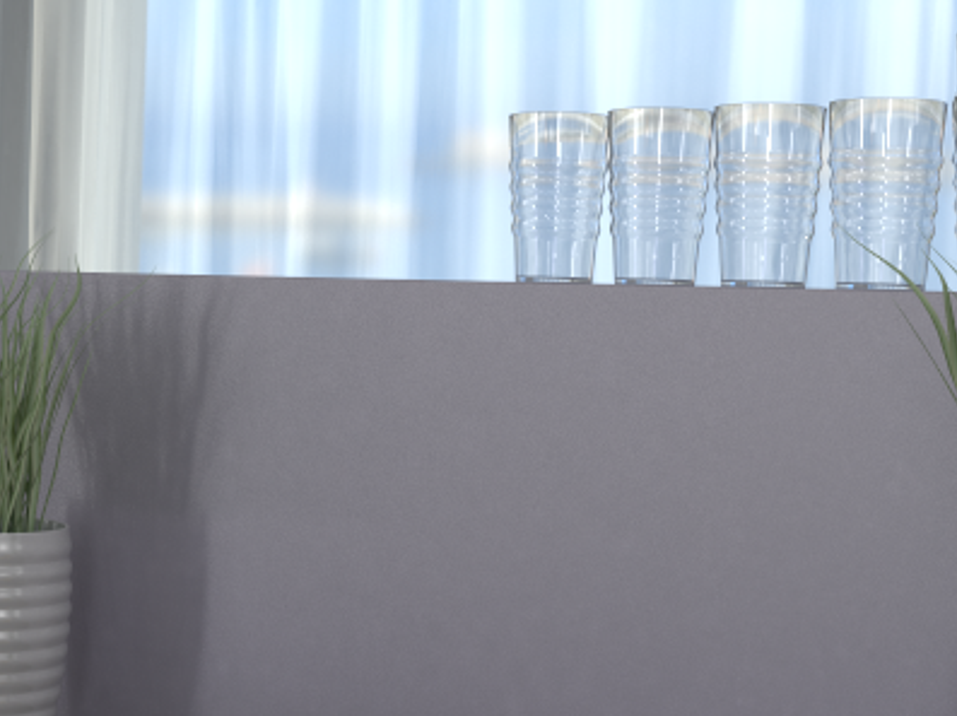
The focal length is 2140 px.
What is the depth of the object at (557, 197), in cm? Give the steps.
Opposite edges: (557, 111), (557, 282)
True size: about 12.1 cm
Apparent size = 282 - 111 = 171 px
Distance from the camera = focal length * true size / apparent size = 2140 * 12.1 / 171 = 151.4 cm
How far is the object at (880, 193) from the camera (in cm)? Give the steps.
Opposite edges: (886, 97), (886, 289)
True size: about 12.1 cm
Apparent size = 289 - 97 = 192 px
Distance from the camera = focal length * true size / apparent size = 2140 * 12.1 / 192 = 134.9 cm
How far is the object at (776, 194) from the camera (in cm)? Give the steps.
Opposite edges: (769, 102), (769, 286)
True size: about 12.2 cm
Apparent size = 286 - 102 = 184 px
Distance from the camera = focal length * true size / apparent size = 2140 * 12.2 / 184 = 141.9 cm
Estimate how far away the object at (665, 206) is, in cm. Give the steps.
Opposite edges: (659, 107), (659, 284)
True size: about 12.2 cm
Apparent size = 284 - 107 = 177 px
Distance from the camera = focal length * true size / apparent size = 2140 * 12.2 / 177 = 147.5 cm
